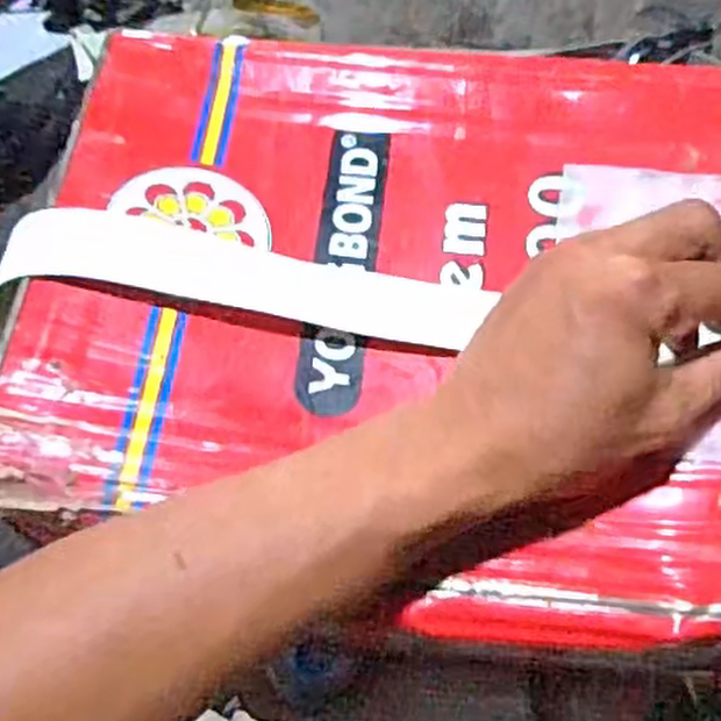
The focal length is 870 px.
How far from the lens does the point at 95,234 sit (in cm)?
34.8

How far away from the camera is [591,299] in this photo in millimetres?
275

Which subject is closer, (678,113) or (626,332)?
(626,332)

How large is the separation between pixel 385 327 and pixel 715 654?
51.4 centimetres

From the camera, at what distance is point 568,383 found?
10.85 inches

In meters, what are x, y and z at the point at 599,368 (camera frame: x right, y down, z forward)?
(0.077, 0.002, 0.274)

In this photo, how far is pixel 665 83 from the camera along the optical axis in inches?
15.44

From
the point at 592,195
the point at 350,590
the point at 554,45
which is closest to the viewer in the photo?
the point at 350,590

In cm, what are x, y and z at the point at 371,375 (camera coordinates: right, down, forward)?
(0.5, 0.6, 34.6)

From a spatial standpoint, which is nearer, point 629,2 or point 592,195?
point 592,195

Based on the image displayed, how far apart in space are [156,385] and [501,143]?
7.30 inches

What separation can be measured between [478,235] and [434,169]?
0.037 metres

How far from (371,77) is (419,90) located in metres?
0.023

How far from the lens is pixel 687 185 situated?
14.75 inches

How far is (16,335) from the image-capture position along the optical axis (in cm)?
32.9

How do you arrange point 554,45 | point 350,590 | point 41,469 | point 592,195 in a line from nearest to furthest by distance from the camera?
point 350,590, point 41,469, point 592,195, point 554,45

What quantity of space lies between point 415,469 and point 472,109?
19.3 cm

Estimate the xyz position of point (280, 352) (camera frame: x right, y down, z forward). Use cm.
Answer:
(-3.1, -0.3, 34.5)

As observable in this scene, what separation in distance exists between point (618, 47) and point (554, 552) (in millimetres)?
937

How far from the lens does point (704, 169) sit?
0.375 metres

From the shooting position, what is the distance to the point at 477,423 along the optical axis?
0.280 meters

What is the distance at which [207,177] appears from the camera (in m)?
0.377

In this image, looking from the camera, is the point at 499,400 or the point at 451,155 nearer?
the point at 499,400
